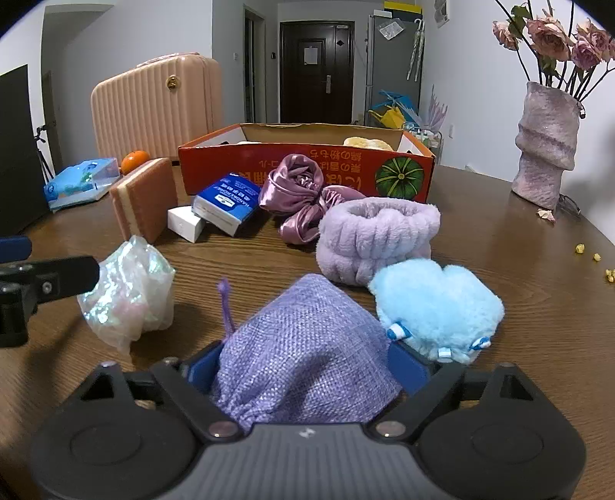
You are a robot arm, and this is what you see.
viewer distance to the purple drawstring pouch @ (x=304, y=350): 10.8 cm
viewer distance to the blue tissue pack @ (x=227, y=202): 26.0 cm
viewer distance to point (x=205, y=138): 38.6 cm
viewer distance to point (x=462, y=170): 52.1 cm
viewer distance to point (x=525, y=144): 38.0 cm
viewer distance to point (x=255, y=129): 50.5 cm
